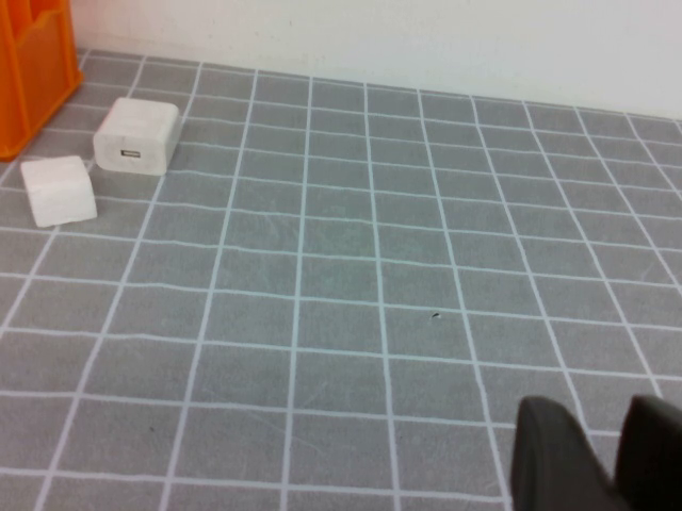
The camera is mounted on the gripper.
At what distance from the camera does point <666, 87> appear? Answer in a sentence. The distance between the lens and point <666, 87> is 0.616 m.
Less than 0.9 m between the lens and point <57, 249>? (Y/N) Y
